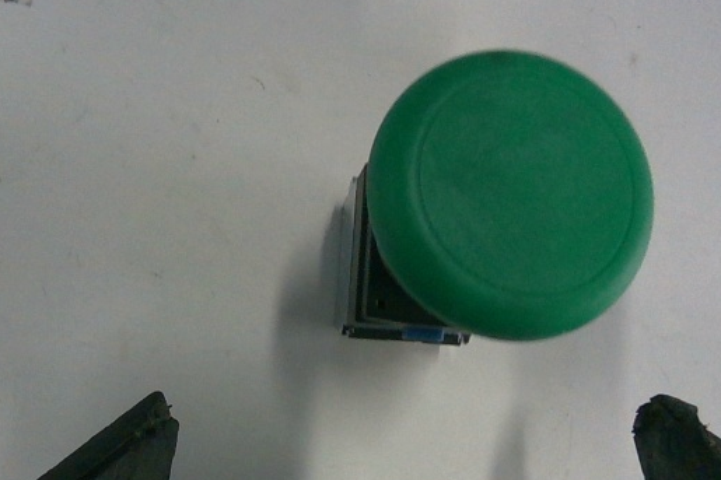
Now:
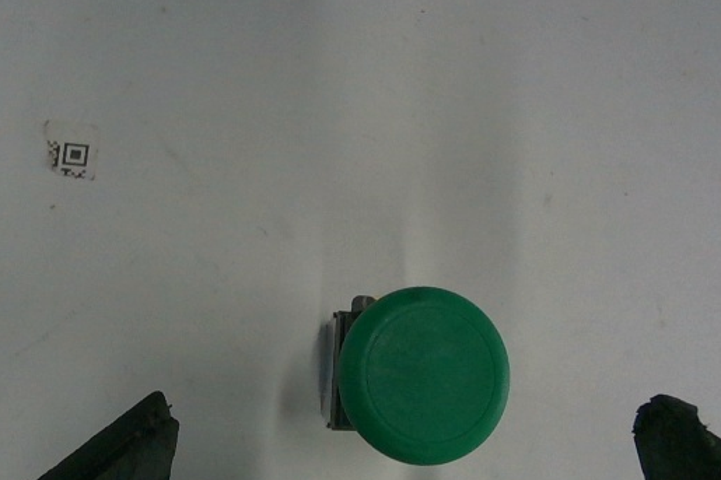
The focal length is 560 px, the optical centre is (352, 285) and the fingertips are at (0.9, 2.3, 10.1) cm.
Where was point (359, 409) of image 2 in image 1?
[404, 238]
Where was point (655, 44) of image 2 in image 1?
out of view
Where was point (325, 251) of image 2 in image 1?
[341, 111]
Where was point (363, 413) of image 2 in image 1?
[412, 246]
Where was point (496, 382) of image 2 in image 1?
[635, 202]
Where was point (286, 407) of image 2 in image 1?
[287, 315]
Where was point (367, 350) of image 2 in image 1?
[419, 136]
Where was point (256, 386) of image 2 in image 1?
[247, 286]
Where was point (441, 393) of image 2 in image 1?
[546, 216]
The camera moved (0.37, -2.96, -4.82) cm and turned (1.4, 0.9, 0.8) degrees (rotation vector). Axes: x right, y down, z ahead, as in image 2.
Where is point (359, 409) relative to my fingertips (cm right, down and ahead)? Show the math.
Same point in image 1: (404, 238)
Lens distortion: small
Corrected for the turn = (404, 238) rotated by (-1.4, -0.9, -0.8) degrees = (394, 251)
Parallax in y = 251 − 409 = -158 px
Pixels from centre = 251 − 285 = -34 px
Depth = (focal length × move down − pixels from centre × move ahead) / parallax = (560 × (-2.96) − (-34) × (-4.82)) / (-158) = (-1657.6 − 163.88) / (-158) = -1821.48 / (-158) = 11.5 cm
Right of the camera = (x − centre x) × depth / focal length = (359 − 352) × 11.5 / 560 = 0.1 cm
Down from the camera = (y − centre y) × depth / focal length = (409 − 285) × 11.5 / 560 = 2.5 cm
From the fingertips = (right, down, depth) − fingertips = (0.1, 2.5, 11.5) − (0.9, 2.3, 10.1) = (-0.8, 0.2, 1.4) cm
Would the fingertips close on that exact spot? maybe
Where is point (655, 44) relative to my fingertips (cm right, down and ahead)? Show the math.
Same point in image 1: out of view, so can't triangulate
Depth by eye ≈ 22.8 cm
Right of the camera ≈ 12.5 cm
Down from the camera ≈ -10.0 cm
From the fingertips = (right, down, depth) − fingertips = (12.5, -10.0, 22.8) − (0.9, 2.3, 10.1) = (11.6, -12.3, 12.7) cm
Would the fingertips close on that exact spot? no
